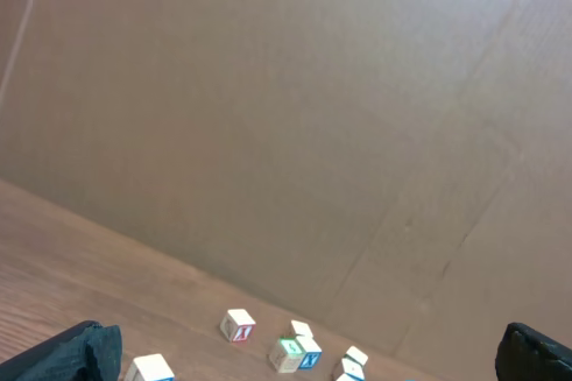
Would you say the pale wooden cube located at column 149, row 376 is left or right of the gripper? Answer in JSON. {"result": "left"}
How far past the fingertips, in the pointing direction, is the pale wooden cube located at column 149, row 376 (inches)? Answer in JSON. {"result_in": 6.7}
